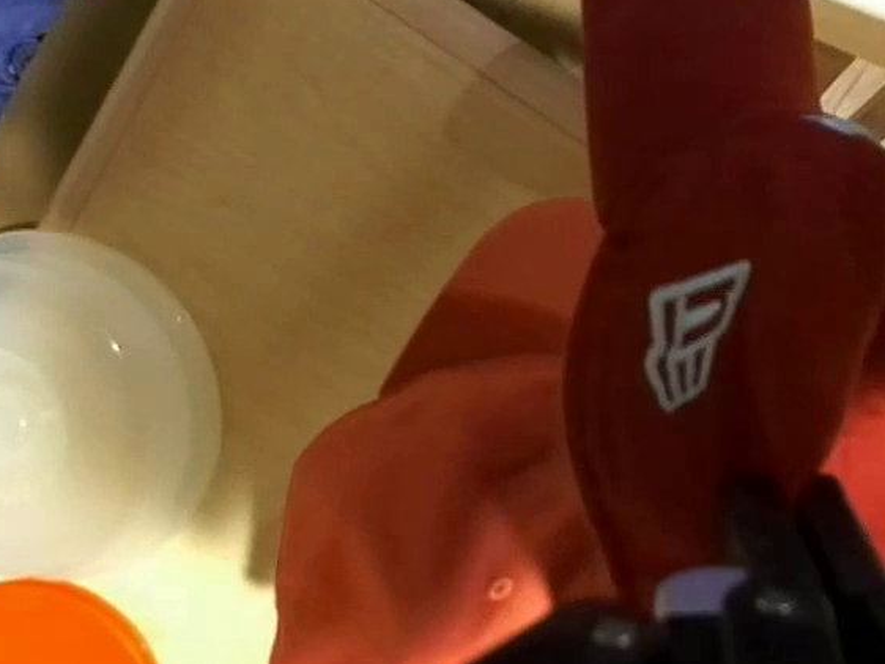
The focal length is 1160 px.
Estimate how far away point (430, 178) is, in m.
0.630
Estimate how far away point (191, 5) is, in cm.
62.6
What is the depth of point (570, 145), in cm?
61.9
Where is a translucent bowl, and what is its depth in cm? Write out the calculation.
Pixel: (37, 419)
Opposite edges: (37, 232), (37, 575)
Apparent span = 575 - 232 = 343 px
Actual span ≈ 19.0 cm
Depth = focal length × actual span / apparent span = 1160 × 19.0 / 343 = 64.3 cm
